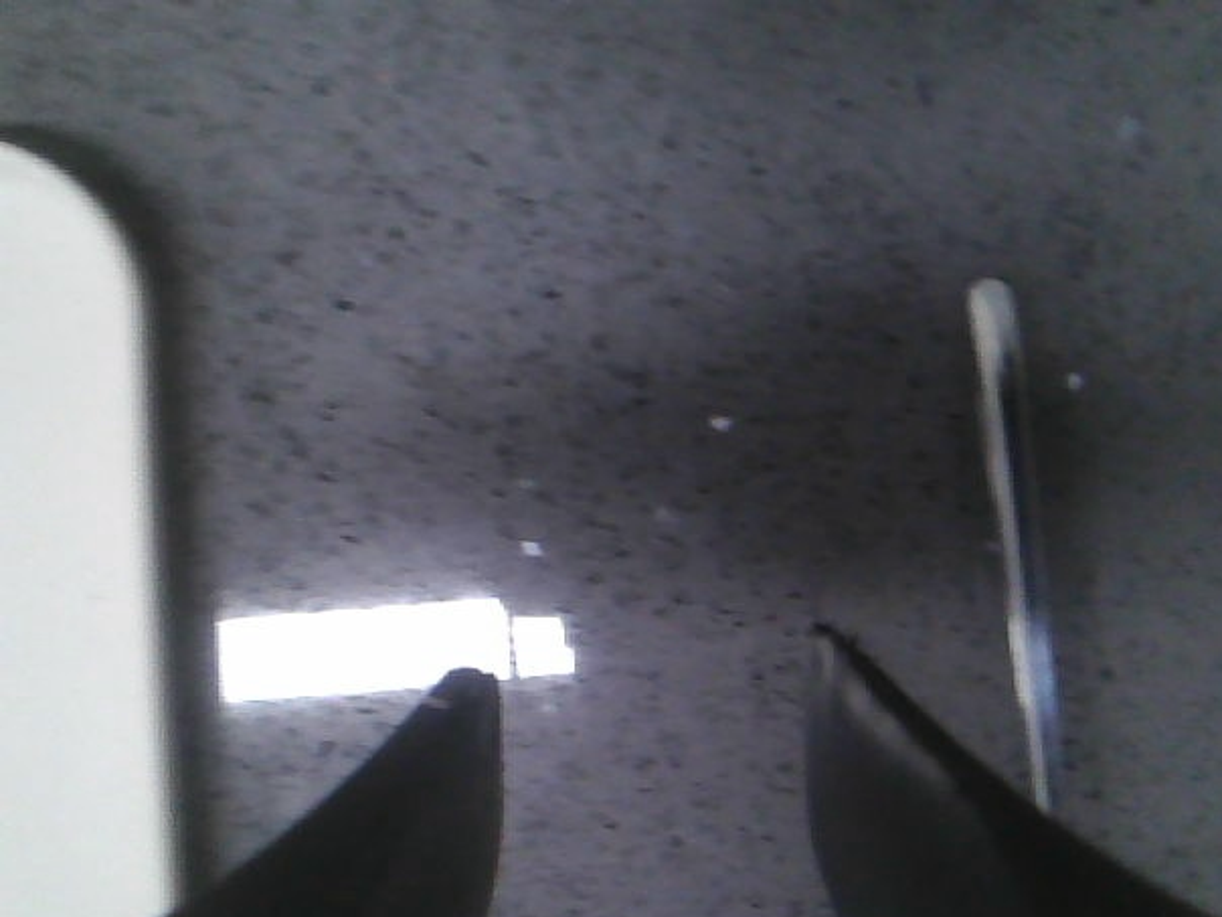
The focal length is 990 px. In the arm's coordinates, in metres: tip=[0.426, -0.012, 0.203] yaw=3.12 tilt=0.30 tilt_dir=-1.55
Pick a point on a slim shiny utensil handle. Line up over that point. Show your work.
Slim shiny utensil handle: pixel (996, 332)
Spot straight below the gripper: (668, 594)
Offset right in the image ≈ 0.067 m
Offset up in the image ≈ 0.051 m
Image right, in the arm's axes = (cos(yaw), sin(yaw)) = (cos(3.12), sin(3.12)) = (-1.000, 0.022)
Image up, in the arm's axes = (-sin(yaw), cos(yaw)) = (-0.022, -1.000)
Move = offset right × image right + offset up × image up = 0.067 × (-1.000, 0.022) + 0.051 × (-0.022, -1.000) = (-0.068, -0.050) m
Target = tip + move = (0.426, -0.012) + (-0.068, -0.050) = (0.358, -0.062) m
Length of the move = √((-0.068)² + (-0.050)²) = 0.084 m
Lined up before moving (within 0.02 m)? 0.084 ≥ 0.02, so no
